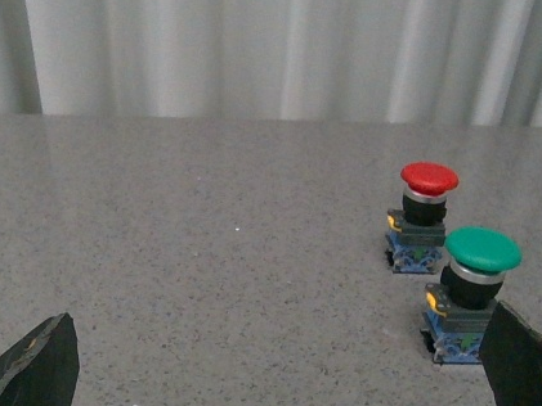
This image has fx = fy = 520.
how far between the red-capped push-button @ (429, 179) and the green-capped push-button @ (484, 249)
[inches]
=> Around 3.4 inches, point to point.
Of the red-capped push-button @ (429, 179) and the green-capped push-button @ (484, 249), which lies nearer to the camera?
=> The green-capped push-button is the nearer one.
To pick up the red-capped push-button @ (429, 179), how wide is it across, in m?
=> The red-capped push-button @ (429, 179): about 0.035 meters.
